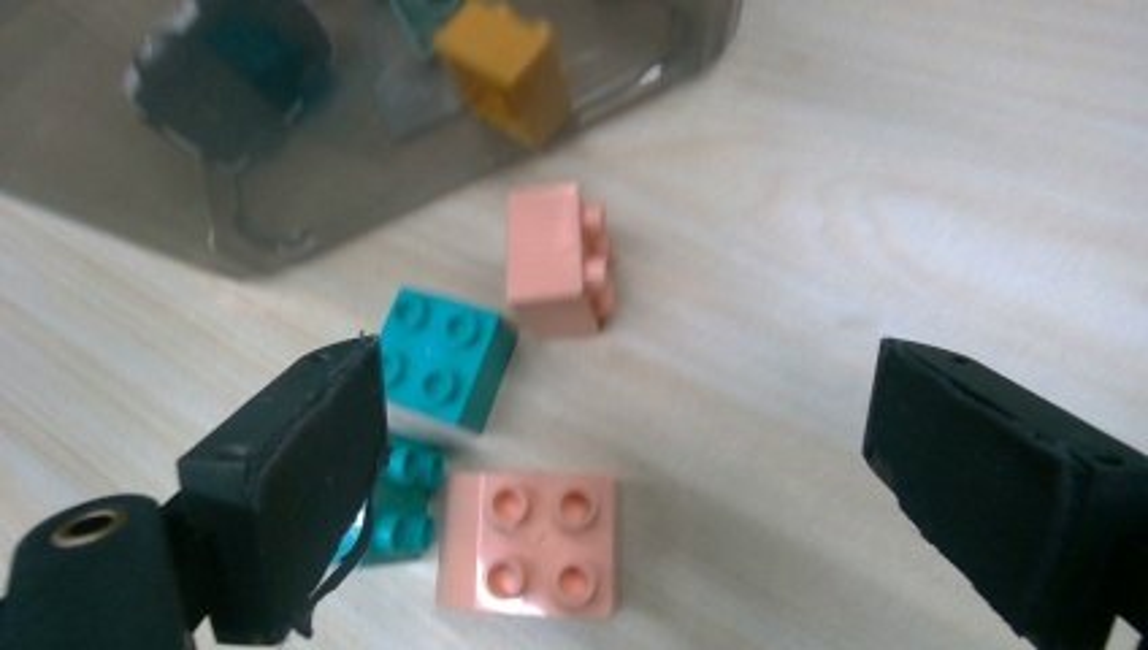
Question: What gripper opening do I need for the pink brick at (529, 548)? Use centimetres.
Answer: 4.2 cm

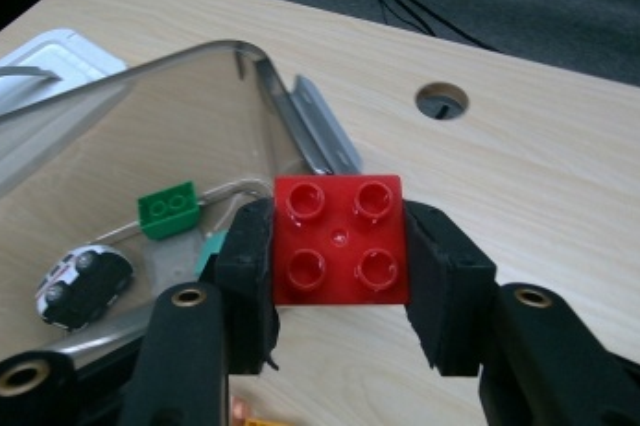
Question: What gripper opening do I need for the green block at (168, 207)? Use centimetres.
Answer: 4.7 cm

